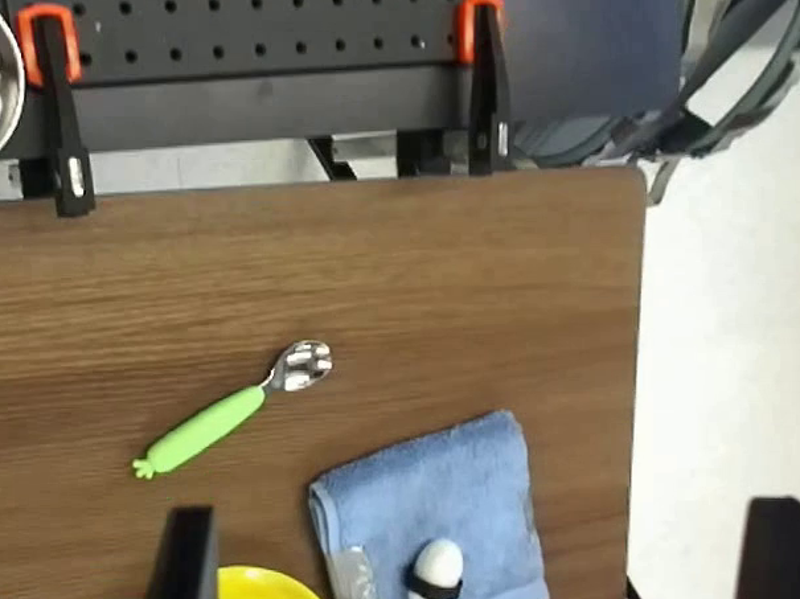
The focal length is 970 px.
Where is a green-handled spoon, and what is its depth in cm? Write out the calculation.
Pixel: (306, 361)
Edge pixels: (136, 475), (329, 347)
Size in the image = sqrt((329 - 136)**2 + (475 - 347)**2) = 232 px
Physical size ~ 15.1 cm
Depth = focal length * physical size / size in the image = 970 * 15.1 / 232 = 63.1 cm
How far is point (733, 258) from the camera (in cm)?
166.4
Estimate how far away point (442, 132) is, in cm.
63.2
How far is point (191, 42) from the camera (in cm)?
53.7
